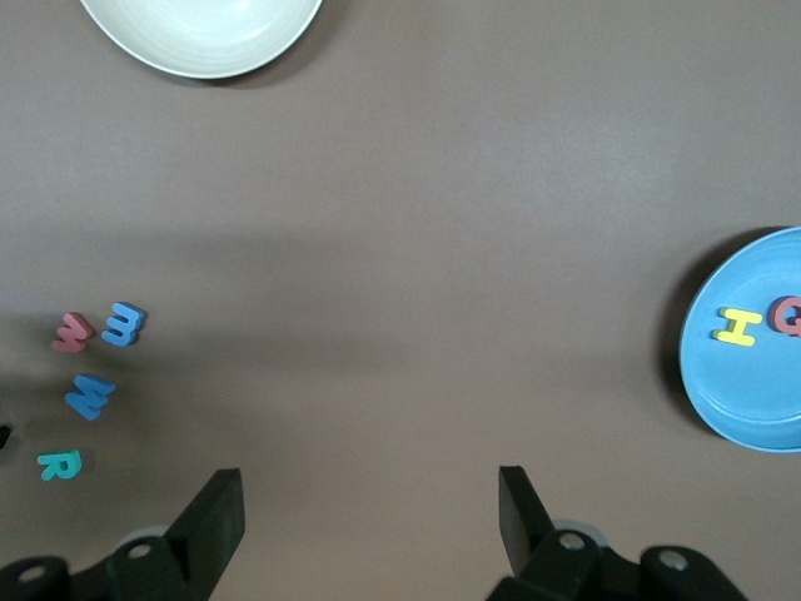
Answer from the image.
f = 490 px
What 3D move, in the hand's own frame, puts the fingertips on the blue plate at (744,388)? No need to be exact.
32 centimeters to the right; 5 centimeters down; 26 centimeters forward.
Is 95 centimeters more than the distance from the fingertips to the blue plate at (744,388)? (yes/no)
Yes.
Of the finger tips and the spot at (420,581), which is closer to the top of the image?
The finger tips.
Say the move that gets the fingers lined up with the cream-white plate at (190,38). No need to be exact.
15 centimeters to the left; 24 centimeters up.
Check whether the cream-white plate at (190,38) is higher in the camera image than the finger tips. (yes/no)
Yes.
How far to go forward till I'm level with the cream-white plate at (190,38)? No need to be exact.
~24 centimeters.
